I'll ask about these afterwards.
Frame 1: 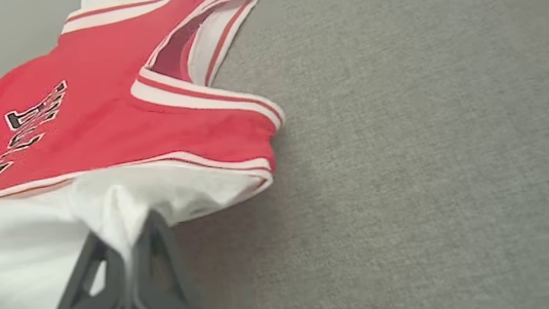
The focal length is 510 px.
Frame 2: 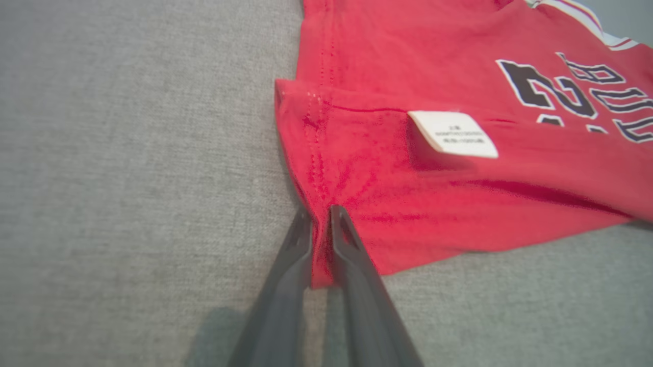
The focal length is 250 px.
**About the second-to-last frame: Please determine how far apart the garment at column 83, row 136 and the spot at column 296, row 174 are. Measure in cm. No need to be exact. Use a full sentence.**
A straight line from the garment at column 83, row 136 to the spot at column 296, row 174 would be 13 cm long.

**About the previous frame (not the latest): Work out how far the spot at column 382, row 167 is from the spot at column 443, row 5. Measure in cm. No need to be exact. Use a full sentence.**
The spot at column 382, row 167 and the spot at column 443, row 5 sit about 10 cm from each other.

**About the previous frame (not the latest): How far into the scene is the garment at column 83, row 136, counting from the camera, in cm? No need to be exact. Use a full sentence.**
The depth of the garment at column 83, row 136 is 28 cm.

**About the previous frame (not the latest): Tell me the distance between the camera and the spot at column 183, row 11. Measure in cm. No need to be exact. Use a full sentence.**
The spot at column 183, row 11 has a depth from the camera of 35 cm.

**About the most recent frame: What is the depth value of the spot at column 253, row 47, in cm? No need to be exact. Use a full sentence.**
Along the camera's viewing axis, the spot at column 253, row 47 is 12 cm out.

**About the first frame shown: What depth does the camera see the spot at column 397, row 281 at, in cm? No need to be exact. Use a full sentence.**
The depth of the spot at column 397, row 281 is 20 cm.

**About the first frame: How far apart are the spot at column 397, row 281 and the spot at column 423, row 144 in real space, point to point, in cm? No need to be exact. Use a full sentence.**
Measured point to point, the spot at column 397, row 281 and the spot at column 423, row 144 are 6 cm apart.

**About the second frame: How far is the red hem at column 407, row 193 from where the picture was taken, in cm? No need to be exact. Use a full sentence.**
The red hem at column 407, row 193 appears at a camera distance of 11 cm.

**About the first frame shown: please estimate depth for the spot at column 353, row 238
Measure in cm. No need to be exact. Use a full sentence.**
Judging by eye, the spot at column 353, row 238 is 22 cm from the camera.

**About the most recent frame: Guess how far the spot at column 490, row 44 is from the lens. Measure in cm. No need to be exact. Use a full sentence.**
Looking through the camera, the spot at column 490, row 44 is about 18 cm away.

